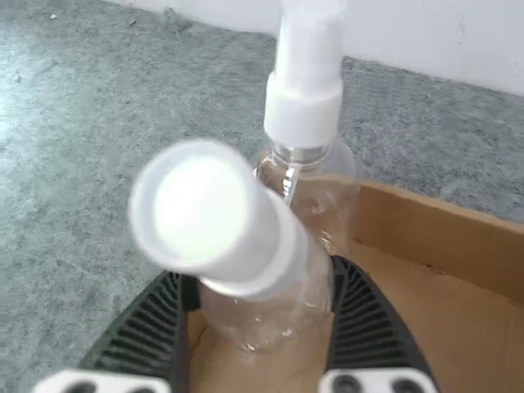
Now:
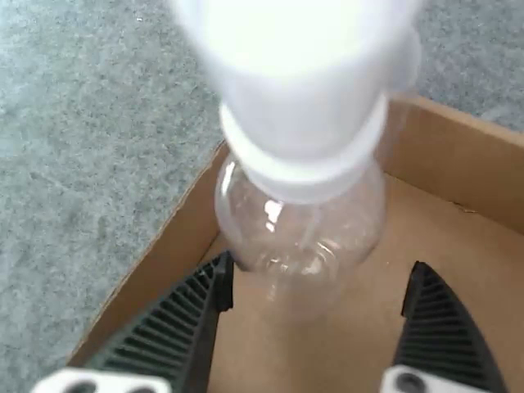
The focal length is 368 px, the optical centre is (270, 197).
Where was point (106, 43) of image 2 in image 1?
[125, 151]
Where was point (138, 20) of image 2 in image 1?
[151, 129]
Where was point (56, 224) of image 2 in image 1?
[76, 305]
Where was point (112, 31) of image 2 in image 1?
[130, 141]
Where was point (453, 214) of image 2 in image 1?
[425, 276]
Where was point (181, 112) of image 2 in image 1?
hidden
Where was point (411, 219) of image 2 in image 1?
[388, 282]
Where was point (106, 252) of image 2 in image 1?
hidden
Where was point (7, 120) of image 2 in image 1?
[39, 217]
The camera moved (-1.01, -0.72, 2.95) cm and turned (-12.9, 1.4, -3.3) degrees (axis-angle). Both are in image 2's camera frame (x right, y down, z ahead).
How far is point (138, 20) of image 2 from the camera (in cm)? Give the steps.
Same point in image 1: (151, 129)
Lens distortion: small
With the camera's turn undone = (151, 129) rotated by (12.9, -1.4, 3.3) degrees = (139, 29)
Shift in y = 29 - 20 = 9 px, too small to triangulate
Estimated depth ≈ 24.3 cm
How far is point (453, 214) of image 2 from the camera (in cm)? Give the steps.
Same point in image 1: (425, 276)
Lens distortion: small
With the camera's turn undone = (425, 276) rotated by (12.9, -1.4, 3.3) degrees = (409, 200)
Shift in x = 409 - 453 = -44 px
Pixels from centre = 409 - 270 = 139 px
Depth = (focal length × move right - pixels from centre × move ahead) / shift = (368 × (-1.01) - 139 × 2.95) / (-44) = (-371.68 - 410.05) / (-44) = -781.73 / (-44) = 17.8 cm
